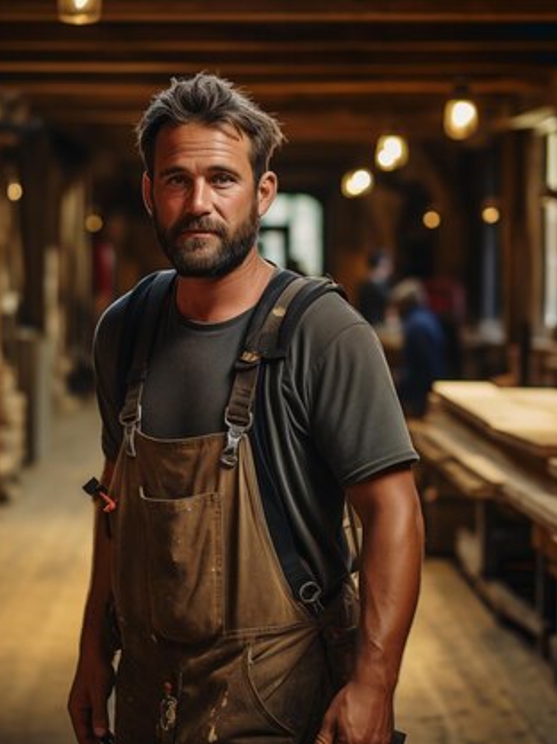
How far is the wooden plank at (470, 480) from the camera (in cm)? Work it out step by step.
Endpoints: (439, 464), (493, 498)
Actual span ≈ 29.0 cm
Apparent span = √((493 - 439)² + (498 - 464)²) = 64 px
Focal length ≈ 1570 px
Depth = focal length · actual span / apparent span = 1570 · 29.0 / 64 = 711.4 cm
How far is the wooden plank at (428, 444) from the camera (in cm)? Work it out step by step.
Endpoints: (409, 420), (441, 464)
Actual span ≈ 31.0 cm
Apparent span = √((441 - 409)² + (464 - 420)²) = 54 px
Depth = focal length · actual span / apparent span = 1570 · 31.0 / 54 = 901.3 cm
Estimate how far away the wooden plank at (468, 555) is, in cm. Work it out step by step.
Endpoints: (466, 528), (472, 577)
Actual span ≈ 28.4 cm
Apparent span = √((472 - 466)² + (577 - 528)²) = 49 px
Depth = focal length · actual span / apparent span = 1570 · 28.4 / 49 = 910.0 cm
